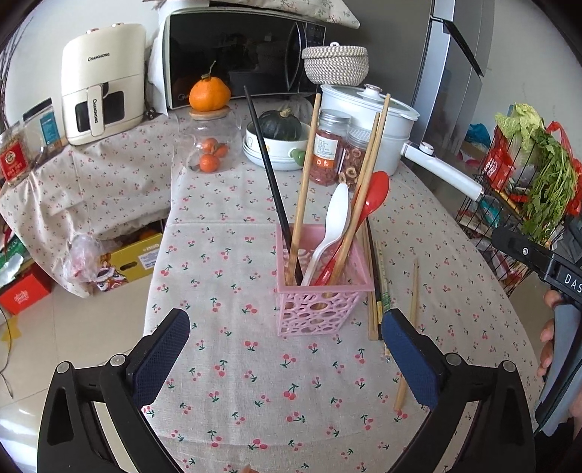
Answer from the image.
* **the spot at pixel (x=355, y=118) or the spot at pixel (x=446, y=155) in front:** spot at pixel (x=355, y=118)
* **Euclidean the spot at pixel (x=446, y=155)–the spot at pixel (x=355, y=118) (cm):** 88.4
* **lens-to-spot at pixel (x=300, y=163) distance (cm):** 41.4
* **the spot at pixel (x=350, y=328) vs the spot at pixel (x=256, y=274) nearer camera:** spot at pixel (x=350, y=328)
* **the spot at pixel (x=370, y=262) or the spot at pixel (x=199, y=410) farther away:** spot at pixel (x=370, y=262)
* **spatial distance the spot at pixel (x=370, y=262) to the spot at pixel (x=350, y=328) (cm):** 11.2
